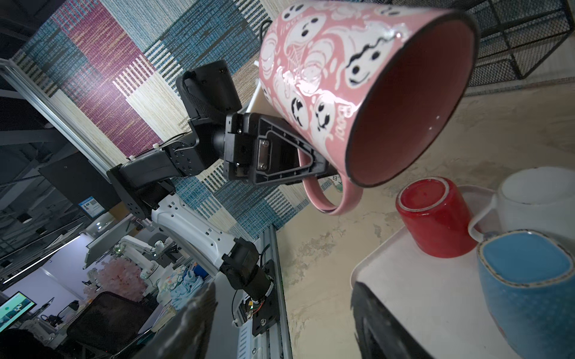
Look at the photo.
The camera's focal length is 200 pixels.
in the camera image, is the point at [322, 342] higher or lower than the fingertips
In the camera image, the point at [322, 342] appears lower than the fingertips.
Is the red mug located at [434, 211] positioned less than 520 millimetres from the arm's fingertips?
Yes
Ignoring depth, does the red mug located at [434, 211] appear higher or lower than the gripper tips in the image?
The red mug located at [434, 211] is higher in the image.
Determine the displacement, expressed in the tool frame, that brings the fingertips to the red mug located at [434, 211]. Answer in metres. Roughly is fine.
Shift 0.21 metres right, 0.08 metres down and 0.17 metres forward.
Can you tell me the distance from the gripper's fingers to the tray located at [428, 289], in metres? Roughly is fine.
approx 0.30 metres
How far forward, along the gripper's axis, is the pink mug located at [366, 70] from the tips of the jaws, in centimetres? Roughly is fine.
4 centimetres.
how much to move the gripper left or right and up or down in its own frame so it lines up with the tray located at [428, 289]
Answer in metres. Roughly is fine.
To line the gripper up with the tray located at [428, 289] in its own frame, it should move 0.21 metres right and 0.18 metres down.
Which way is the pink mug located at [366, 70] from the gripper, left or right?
Right for the pink mug located at [366, 70].
